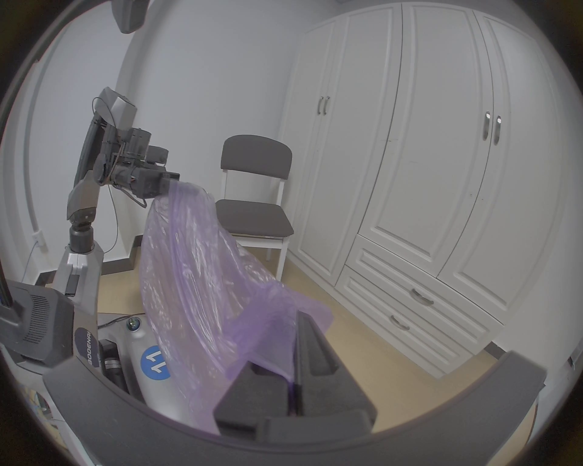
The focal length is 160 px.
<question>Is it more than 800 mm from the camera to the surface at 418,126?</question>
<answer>no</answer>
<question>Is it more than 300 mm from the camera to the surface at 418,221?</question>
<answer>yes</answer>
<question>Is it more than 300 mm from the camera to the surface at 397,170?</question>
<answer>yes</answer>
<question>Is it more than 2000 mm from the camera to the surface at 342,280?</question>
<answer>no</answer>
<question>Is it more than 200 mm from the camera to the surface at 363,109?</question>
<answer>yes</answer>
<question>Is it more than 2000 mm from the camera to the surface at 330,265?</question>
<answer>no</answer>
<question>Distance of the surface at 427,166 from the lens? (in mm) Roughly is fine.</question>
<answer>From where the picture was taken, the surface at 427,166 is about 444 mm away.</answer>
